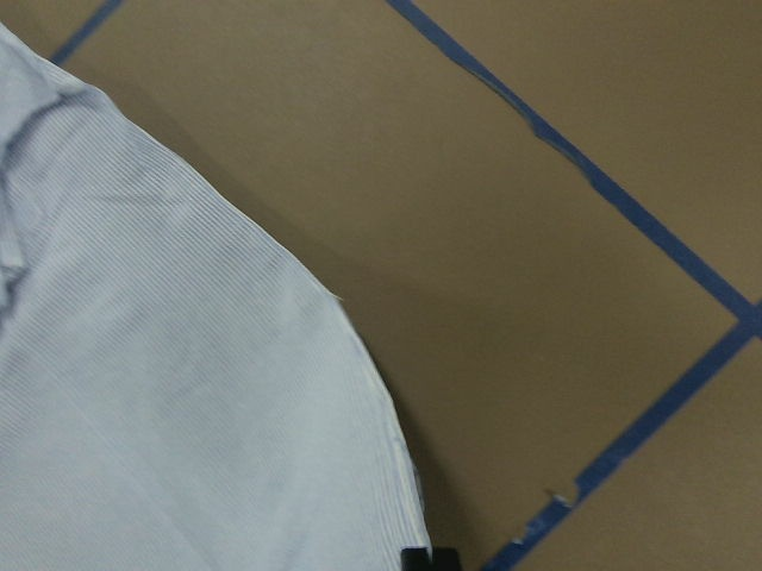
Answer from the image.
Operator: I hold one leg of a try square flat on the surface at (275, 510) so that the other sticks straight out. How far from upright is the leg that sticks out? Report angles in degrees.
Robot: about 12 degrees
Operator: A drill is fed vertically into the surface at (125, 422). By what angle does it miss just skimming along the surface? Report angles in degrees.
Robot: about 69 degrees
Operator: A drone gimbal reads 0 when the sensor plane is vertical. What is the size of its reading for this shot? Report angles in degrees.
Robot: about 77 degrees
